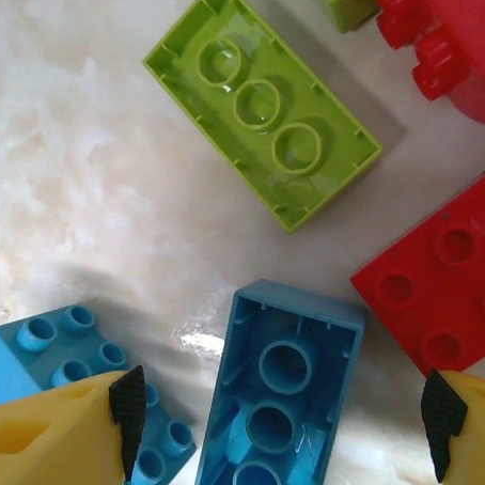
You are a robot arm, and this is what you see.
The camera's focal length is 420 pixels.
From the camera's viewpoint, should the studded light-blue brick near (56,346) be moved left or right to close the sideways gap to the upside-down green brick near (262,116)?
right
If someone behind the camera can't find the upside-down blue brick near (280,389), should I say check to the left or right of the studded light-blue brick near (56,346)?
right
